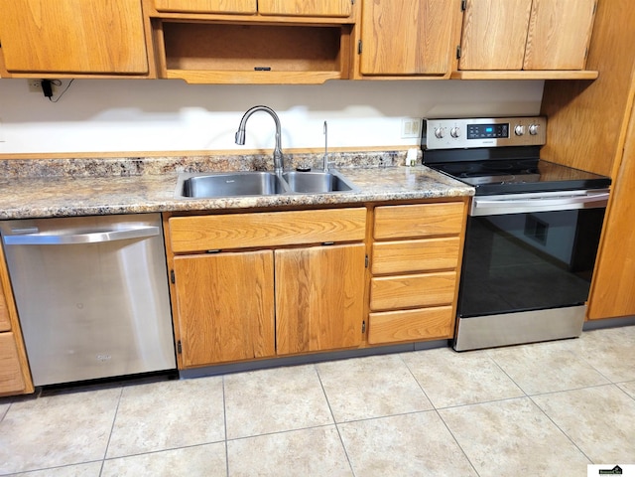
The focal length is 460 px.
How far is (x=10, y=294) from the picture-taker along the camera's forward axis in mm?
1765

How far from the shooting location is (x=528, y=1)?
2047 mm

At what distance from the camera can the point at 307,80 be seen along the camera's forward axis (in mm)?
2062

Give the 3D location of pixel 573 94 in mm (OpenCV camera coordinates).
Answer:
(1314, -734, 2334)

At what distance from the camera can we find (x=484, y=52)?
2.09 m

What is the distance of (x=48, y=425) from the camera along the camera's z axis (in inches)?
70.6

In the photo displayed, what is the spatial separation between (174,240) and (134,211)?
19 centimetres

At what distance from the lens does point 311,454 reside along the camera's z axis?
5.49 ft

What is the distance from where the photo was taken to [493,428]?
5.91 ft

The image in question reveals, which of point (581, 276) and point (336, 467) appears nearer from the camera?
point (336, 467)

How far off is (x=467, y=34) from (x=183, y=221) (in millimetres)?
1497

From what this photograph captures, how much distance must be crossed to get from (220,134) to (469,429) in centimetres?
175

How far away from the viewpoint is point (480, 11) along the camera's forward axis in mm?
2023

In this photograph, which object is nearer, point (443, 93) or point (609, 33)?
point (609, 33)

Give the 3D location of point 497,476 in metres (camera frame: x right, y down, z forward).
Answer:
(0.63, 0.83, 1.58)

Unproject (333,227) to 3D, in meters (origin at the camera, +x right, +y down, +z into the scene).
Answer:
(0.07, -0.05, 1.94)

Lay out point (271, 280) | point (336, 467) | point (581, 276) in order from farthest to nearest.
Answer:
1. point (581, 276)
2. point (271, 280)
3. point (336, 467)

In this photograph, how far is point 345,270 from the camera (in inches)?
79.5

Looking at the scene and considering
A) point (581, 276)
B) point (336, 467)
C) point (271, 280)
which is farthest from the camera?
point (581, 276)

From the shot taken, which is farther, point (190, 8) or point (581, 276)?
point (581, 276)

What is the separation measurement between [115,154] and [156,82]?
15.5 inches

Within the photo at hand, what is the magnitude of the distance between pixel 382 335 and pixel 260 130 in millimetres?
1187

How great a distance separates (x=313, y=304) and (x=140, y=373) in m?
0.82
